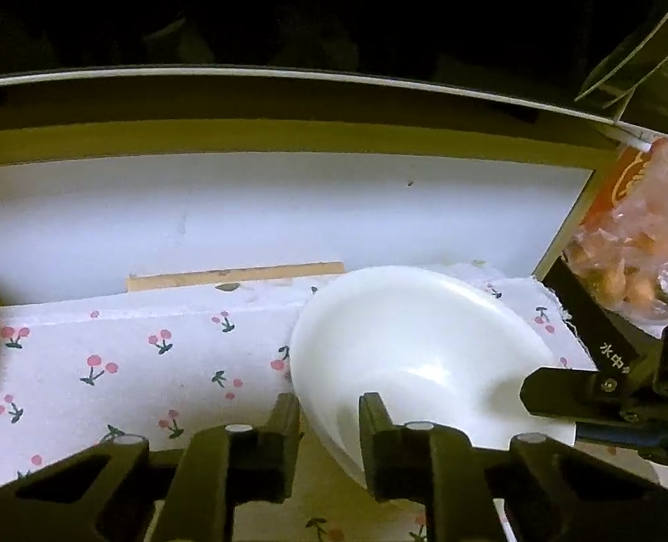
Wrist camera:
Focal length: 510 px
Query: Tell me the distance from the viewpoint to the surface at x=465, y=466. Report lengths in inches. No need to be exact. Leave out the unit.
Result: 3
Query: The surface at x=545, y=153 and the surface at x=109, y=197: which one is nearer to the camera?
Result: surface at x=109, y=197
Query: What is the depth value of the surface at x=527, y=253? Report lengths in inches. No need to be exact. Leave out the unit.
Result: 14
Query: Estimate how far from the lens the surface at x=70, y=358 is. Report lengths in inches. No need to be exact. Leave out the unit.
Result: 7
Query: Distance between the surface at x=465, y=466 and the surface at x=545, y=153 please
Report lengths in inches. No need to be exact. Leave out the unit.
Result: 10
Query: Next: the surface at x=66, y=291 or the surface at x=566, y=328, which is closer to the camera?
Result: surface at x=66, y=291
